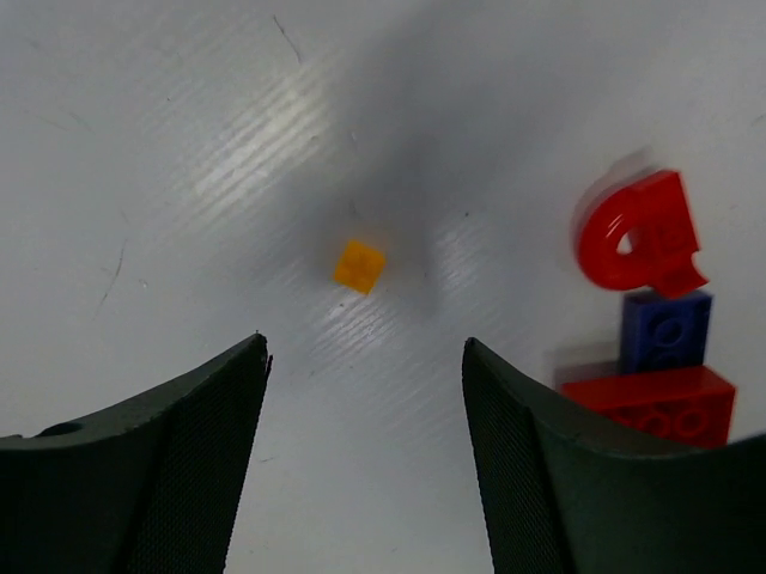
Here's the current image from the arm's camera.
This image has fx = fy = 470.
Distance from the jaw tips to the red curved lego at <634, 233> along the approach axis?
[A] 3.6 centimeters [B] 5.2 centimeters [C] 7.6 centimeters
B
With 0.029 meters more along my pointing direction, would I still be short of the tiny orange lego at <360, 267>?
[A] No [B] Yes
B
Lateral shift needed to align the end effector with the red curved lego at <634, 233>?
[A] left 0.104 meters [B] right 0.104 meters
B
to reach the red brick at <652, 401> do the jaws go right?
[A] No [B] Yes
B
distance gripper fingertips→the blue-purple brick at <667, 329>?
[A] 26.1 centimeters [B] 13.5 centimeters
B
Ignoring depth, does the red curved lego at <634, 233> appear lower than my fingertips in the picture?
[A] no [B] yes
A
